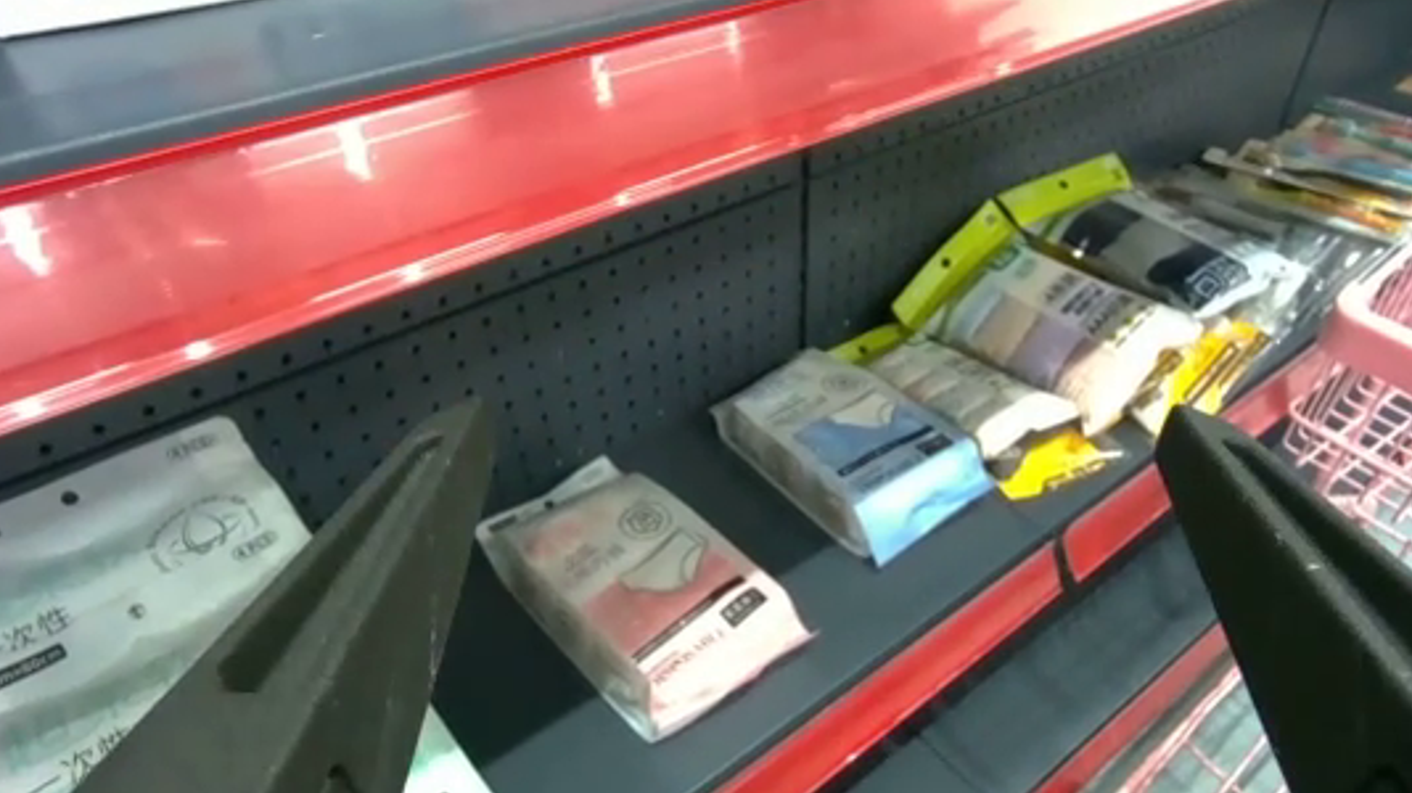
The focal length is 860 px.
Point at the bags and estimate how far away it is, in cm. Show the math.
Location: (649, 601)
Opposite edges: (565, 652), (711, 525)
Span in the image = sqrt((711 - 565)^2 + (652 - 525)^2) = 194 px
Real span: about 12.0 cm
Distance from the camera = focal length * real span / span in the image = 860 * 12.0 / 194 = 53.2 cm
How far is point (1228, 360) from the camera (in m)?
0.685
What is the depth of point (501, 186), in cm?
18.8
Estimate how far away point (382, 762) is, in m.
0.091
